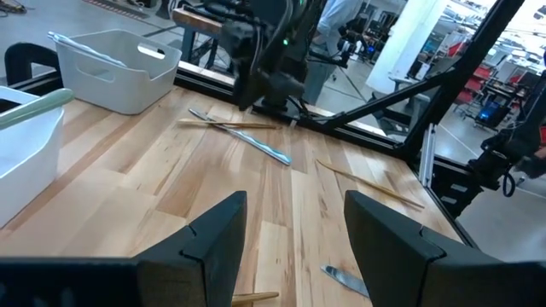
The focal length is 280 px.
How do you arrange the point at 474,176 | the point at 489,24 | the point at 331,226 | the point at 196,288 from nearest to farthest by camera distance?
the point at 196,288
the point at 331,226
the point at 489,24
the point at 474,176

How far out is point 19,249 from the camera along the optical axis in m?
0.230

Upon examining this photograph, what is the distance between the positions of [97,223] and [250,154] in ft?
0.850

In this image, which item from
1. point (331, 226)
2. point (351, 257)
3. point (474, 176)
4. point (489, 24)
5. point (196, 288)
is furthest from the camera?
point (474, 176)

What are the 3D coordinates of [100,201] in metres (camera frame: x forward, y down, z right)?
(0.298, 0.050, -0.189)

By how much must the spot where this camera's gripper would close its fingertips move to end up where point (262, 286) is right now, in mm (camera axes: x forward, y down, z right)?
(169, 113, -23)

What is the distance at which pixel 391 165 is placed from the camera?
2.140 feet

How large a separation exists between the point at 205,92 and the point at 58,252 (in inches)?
18.30

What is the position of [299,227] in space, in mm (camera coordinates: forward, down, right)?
(371, 96, 32)

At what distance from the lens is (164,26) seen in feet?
13.682

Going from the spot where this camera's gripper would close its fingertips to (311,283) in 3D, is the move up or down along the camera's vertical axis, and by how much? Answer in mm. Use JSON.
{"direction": "down", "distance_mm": 120}

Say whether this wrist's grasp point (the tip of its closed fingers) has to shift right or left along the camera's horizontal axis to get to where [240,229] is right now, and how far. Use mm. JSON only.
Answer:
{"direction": "left", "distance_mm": 21}

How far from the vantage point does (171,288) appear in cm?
4.2

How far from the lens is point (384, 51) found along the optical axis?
4.270 metres

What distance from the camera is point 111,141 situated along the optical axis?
38.8cm

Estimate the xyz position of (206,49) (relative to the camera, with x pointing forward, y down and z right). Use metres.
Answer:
(2.237, -0.868, -0.558)

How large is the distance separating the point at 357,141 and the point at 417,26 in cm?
430.3

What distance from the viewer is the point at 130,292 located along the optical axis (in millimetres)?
34

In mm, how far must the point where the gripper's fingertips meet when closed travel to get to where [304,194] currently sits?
333

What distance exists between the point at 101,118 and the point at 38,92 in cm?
9.7

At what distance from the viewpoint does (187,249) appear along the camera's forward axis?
0.201ft

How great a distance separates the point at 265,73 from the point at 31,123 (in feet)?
0.934

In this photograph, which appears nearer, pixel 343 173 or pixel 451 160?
pixel 343 173

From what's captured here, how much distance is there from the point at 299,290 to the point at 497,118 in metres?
5.368

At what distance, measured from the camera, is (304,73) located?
1.949ft

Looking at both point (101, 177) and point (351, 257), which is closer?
point (101, 177)

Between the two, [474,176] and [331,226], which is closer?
[331,226]
